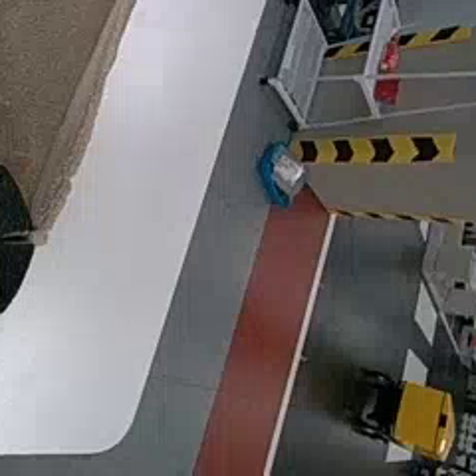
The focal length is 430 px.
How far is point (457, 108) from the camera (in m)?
1.820
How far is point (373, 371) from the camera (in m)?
4.126
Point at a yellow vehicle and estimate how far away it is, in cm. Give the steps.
Position in the image: (405, 417)
Edges: (397, 442), (414, 385)
Size in the image = sqrt((414 - 397)^2 + (442 - 385)^2) = 59 px
Physical size ≈ 52.6 cm
Distance from the camera = focal length * physical size / size in the image = 430 * 52.6 / 59 = 383.4 cm
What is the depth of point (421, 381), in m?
6.669
